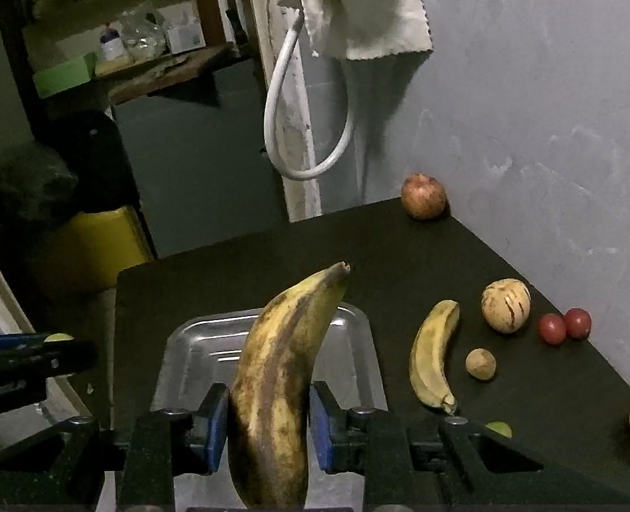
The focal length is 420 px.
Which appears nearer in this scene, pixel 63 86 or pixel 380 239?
pixel 380 239

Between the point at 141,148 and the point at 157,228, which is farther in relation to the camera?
the point at 157,228

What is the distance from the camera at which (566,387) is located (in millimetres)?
345

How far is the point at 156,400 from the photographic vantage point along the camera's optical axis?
0.36 meters

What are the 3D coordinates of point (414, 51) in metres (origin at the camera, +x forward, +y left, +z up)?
(0.539, -0.143, 0.285)

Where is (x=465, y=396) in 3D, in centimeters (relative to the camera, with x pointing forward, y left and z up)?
(35.4, -13.8, -12.3)

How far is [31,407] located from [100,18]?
1.69m

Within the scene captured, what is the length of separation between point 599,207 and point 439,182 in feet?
0.86

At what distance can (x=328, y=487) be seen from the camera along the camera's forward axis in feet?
0.97

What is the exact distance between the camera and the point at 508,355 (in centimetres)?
38.6

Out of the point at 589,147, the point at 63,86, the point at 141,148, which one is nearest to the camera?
the point at 589,147

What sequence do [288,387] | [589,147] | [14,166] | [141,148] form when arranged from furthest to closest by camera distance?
[14,166], [141,148], [589,147], [288,387]

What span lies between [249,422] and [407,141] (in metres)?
0.62

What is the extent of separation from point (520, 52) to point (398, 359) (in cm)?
34.2

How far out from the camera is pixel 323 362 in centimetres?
40.4

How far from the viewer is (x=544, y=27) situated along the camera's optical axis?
1.081ft

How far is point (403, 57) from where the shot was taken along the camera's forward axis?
0.59 m

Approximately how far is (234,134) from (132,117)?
0.30 m

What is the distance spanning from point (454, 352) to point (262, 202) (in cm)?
101.0

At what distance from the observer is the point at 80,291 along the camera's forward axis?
1708mm

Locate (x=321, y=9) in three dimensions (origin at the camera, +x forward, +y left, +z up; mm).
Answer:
(514, -17, 335)

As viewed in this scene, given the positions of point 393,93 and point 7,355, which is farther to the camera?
point 393,93

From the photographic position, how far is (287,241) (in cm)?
58.3
